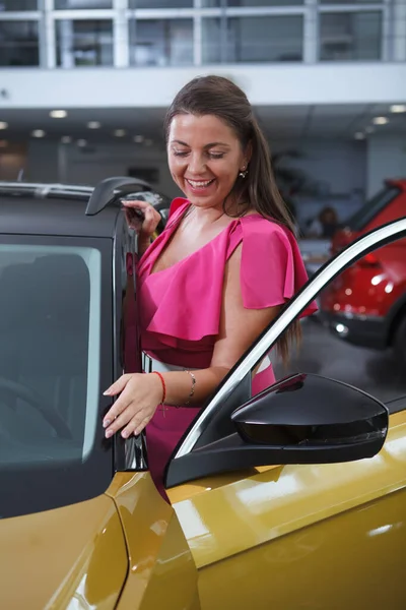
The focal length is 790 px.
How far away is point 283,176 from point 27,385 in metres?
19.4

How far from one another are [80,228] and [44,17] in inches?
507

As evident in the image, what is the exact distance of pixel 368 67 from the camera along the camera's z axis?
12320 mm

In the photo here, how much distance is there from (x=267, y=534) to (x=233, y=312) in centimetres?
43

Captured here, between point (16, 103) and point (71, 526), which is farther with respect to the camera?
point (16, 103)

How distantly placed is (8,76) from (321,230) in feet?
20.8

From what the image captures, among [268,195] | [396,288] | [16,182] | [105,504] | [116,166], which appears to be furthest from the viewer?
[116,166]

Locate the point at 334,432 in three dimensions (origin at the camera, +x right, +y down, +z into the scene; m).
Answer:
(0.20, 0.19, 1.17)

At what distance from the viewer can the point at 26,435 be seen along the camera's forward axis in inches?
52.1

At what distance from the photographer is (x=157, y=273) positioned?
5.27 ft

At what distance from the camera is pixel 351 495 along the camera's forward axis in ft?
4.20

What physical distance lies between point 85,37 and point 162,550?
13.0 meters

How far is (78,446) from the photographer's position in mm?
1252

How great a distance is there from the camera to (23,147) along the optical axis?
66.7 ft

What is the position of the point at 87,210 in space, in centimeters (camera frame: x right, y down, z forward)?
(-22, -18, 153)

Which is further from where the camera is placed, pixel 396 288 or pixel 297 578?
pixel 396 288

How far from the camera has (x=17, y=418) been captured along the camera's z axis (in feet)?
4.48

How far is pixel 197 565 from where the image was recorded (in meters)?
1.11

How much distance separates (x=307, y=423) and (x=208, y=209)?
2.13 ft

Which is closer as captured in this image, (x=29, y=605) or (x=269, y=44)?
(x=29, y=605)

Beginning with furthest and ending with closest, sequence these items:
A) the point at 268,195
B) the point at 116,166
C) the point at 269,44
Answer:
the point at 116,166
the point at 269,44
the point at 268,195

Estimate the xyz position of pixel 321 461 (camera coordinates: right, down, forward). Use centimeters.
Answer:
(18, 23, 118)

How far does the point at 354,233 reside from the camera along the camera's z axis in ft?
20.0
